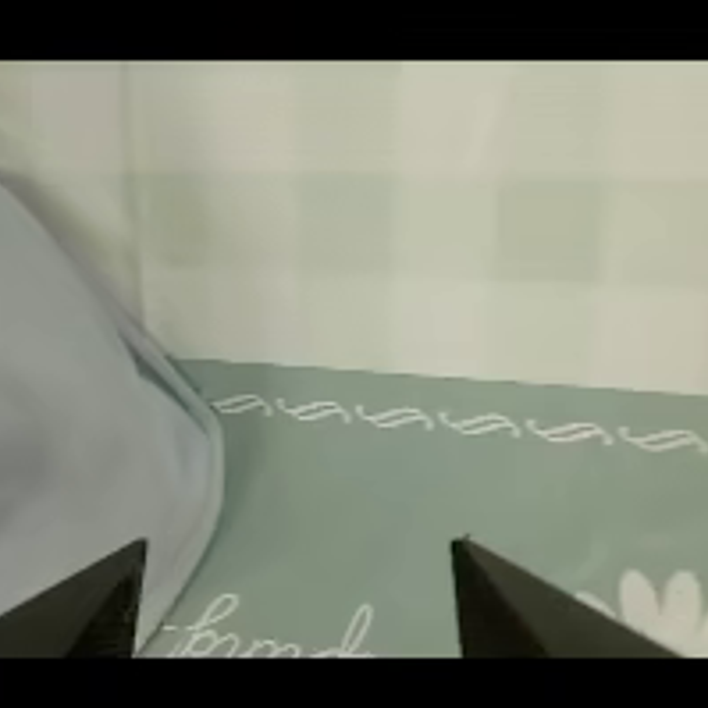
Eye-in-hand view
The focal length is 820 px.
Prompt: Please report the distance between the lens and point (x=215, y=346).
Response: The depth is 362 millimeters.

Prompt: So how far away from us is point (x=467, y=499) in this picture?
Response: Around 357 millimeters.

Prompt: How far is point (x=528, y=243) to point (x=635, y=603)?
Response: Around 159 millimeters, point to point.

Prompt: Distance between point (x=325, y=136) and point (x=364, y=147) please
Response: Somewhere around 17 millimeters.

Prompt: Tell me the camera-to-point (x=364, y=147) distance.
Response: Looks like 337 millimeters.

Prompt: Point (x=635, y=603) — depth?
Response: I'd say 352 millimeters.

